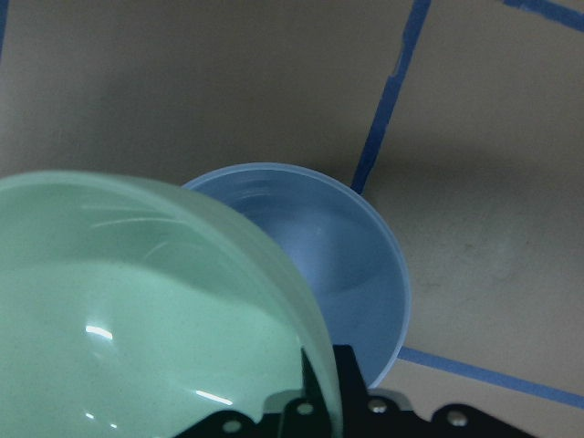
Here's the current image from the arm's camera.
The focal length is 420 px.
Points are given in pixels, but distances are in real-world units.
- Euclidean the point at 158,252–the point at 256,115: 0.13 m
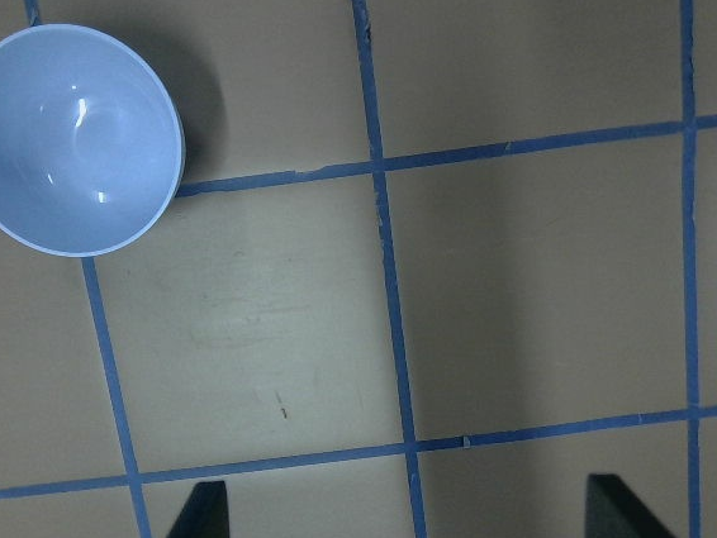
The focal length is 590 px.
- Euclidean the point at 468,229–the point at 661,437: 0.25 m
